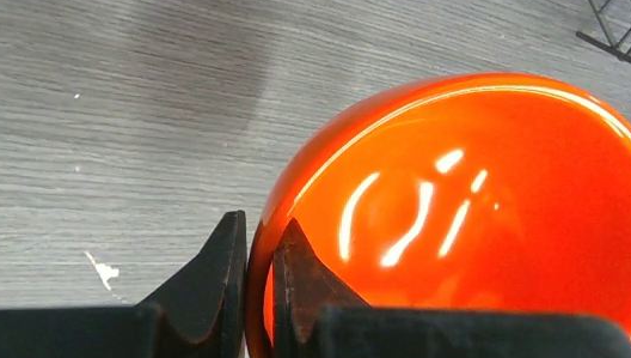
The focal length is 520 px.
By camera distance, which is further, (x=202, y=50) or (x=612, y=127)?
(x=202, y=50)

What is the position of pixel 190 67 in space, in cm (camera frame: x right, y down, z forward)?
(-5.2, -4.6, 21.0)

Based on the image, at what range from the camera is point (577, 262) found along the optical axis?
0.16 m

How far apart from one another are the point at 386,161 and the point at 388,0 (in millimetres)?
118

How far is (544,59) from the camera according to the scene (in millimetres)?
318

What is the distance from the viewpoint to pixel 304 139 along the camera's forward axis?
0.25 meters

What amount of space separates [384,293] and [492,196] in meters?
0.05

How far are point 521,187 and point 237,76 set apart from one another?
0.402 feet

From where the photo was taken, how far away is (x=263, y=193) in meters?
0.25

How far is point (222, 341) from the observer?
7.4 cm

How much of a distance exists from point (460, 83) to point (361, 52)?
5.60 inches

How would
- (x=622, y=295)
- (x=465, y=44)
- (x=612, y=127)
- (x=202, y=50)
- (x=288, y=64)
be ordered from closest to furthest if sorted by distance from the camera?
(x=612, y=127)
(x=622, y=295)
(x=202, y=50)
(x=288, y=64)
(x=465, y=44)

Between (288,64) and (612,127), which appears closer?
(612,127)

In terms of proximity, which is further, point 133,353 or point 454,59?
point 454,59

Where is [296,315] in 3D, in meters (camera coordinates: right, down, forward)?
(-0.003, 0.020, 0.075)

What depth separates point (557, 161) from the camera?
5.86 inches

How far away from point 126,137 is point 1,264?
7.3cm

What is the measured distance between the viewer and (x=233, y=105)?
227 mm

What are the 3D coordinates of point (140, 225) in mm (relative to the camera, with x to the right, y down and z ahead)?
(-79, 21, 227)

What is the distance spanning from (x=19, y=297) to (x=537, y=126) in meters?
0.21

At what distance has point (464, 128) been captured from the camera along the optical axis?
6.01 inches

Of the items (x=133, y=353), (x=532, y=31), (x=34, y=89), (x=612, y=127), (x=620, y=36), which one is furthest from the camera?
(x=620, y=36)

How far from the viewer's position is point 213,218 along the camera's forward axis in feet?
0.80
